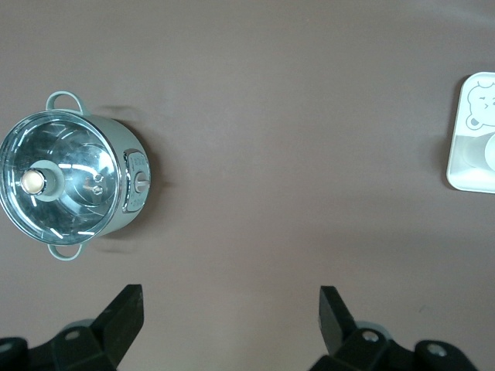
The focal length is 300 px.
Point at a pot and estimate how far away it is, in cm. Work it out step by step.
Location: (76, 177)
Edge pixels: (18, 123), (122, 227)
Span in the image = √((122 − 18)² + (227 − 123)²) = 147 px
Real span ≈ 25.7 cm
Depth = focal length × real span / span in the image = 300 × 25.7 / 147 = 52.4 cm
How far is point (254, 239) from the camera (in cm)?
64.0
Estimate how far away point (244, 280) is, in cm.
65.2
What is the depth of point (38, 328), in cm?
72.2
